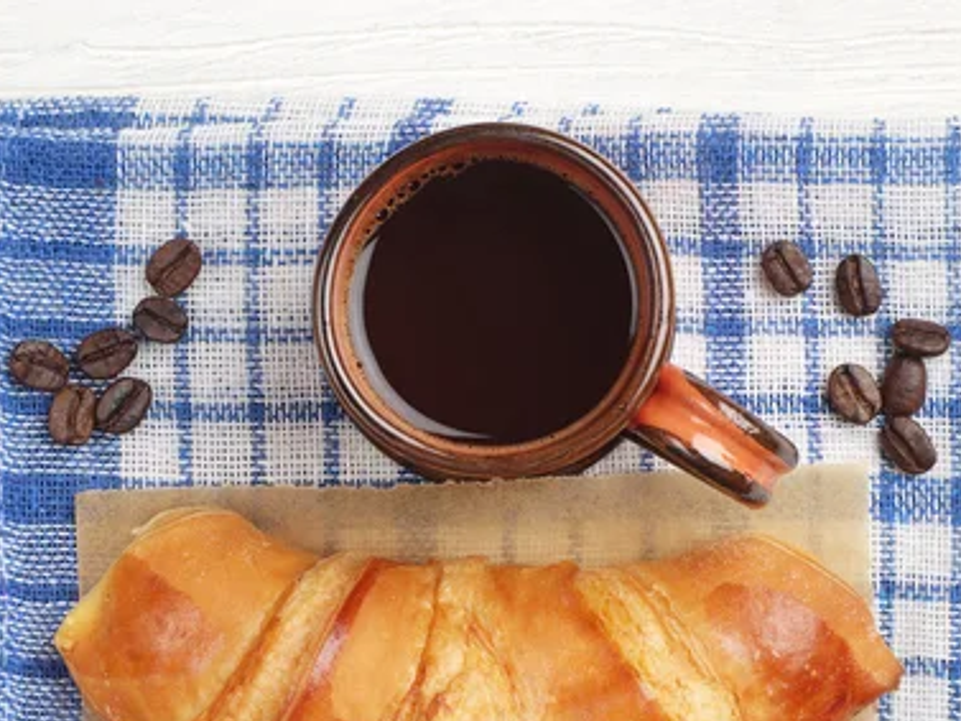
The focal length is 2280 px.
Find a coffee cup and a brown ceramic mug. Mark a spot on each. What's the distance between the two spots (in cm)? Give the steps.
Coffee cup: pixel (518, 317), depth ~ 48.7 cm
Brown ceramic mug: pixel (630, 393), depth ~ 47.2 cm
Gap in the image plane ~ 2.9 cm
Depth gap = 48.7 - 47.2 = 1.5 cm
Distance = sqrt(gap in the image plane**2 + depth gap**2) = sqrt(2.9**2 + 1.5**2) = 3.3 cm
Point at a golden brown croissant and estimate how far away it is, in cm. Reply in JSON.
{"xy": [470, 717], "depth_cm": 48.4}
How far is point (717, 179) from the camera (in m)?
0.539
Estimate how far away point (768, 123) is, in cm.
53.9
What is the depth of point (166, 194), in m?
0.542
